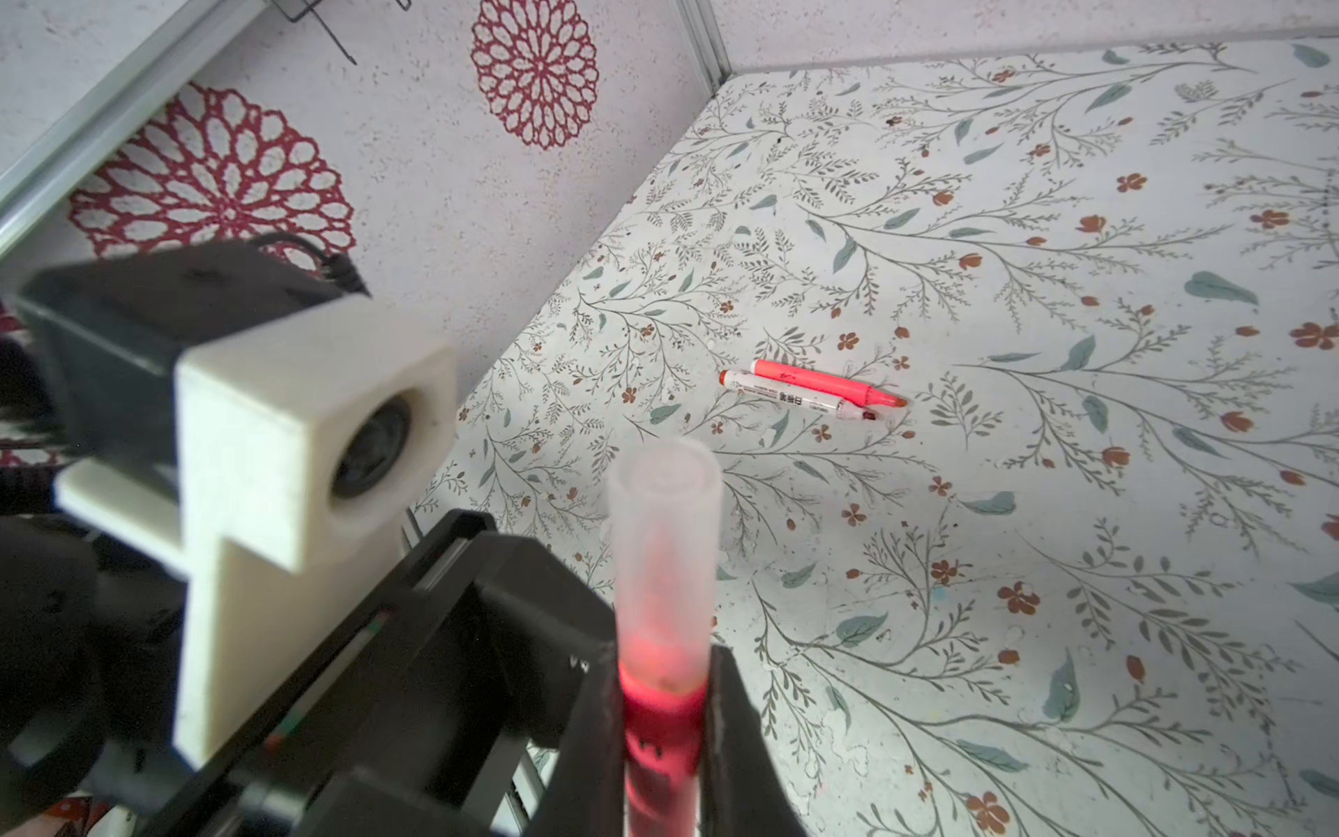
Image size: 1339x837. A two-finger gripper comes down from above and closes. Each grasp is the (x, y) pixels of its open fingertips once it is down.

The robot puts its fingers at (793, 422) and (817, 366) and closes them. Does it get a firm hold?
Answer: Yes

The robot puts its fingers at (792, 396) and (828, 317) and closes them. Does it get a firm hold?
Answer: No

